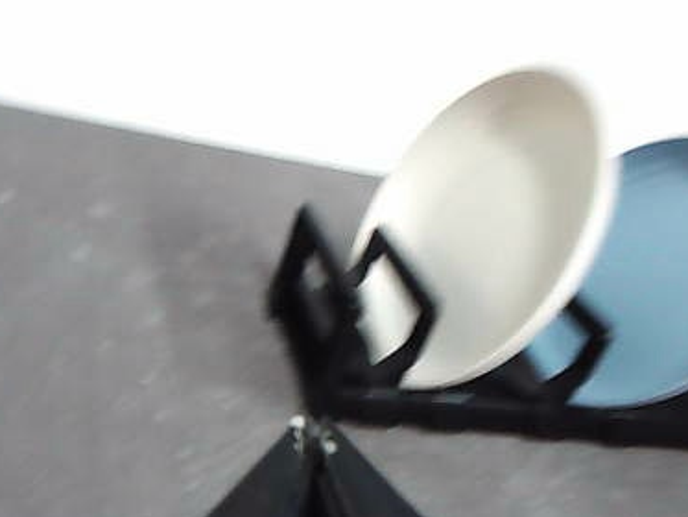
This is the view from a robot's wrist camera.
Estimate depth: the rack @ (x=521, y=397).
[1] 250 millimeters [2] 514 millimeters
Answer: [2]
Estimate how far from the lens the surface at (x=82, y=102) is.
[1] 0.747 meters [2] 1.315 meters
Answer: [1]
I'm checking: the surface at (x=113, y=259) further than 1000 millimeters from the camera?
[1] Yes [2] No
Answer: [2]
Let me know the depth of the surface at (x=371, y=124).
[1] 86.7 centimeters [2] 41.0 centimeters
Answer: [1]
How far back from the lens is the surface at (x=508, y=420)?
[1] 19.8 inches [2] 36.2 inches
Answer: [1]
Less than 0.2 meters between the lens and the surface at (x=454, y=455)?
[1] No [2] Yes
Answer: [1]
